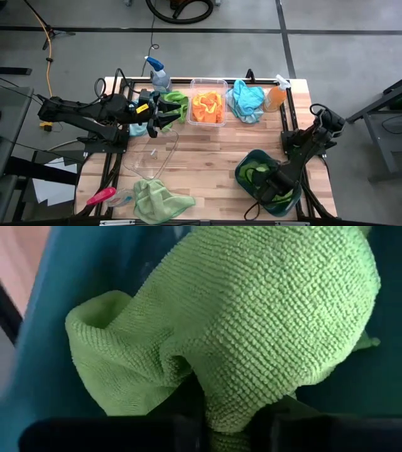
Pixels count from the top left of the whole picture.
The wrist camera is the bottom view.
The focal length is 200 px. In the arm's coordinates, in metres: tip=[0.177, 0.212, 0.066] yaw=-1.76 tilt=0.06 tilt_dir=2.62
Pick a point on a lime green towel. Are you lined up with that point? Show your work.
Lime green towel: pixel (263, 308)
Where the gripper would land: (224, 373)
Gap right in the image ≈ 0.010 m
Gap up in the image ≈ 0.043 m
Image right, in the arm's axes = (cos(yaw), sin(yaw)) = (cos(-1.76), sin(-1.76)) = (-0.188, -0.982)
Image up, in the arm's axes = (-sin(yaw), cos(yaw)) = (0.982, -0.188)
Move = gap right × image right + gap up × image up = 0.010 × (-0.188, -0.982) + 0.043 × (0.982, -0.188) = (0.040, -0.018) m
New position = tip + move = (0.177, 0.212) + (0.040, -0.018) = (0.217, 0.194) m
Length of the move = √(0.040² + (-0.018)²) = 0.044 m
Lined up (within 0.02 m)? 0.044 ≥ 0.02, so no
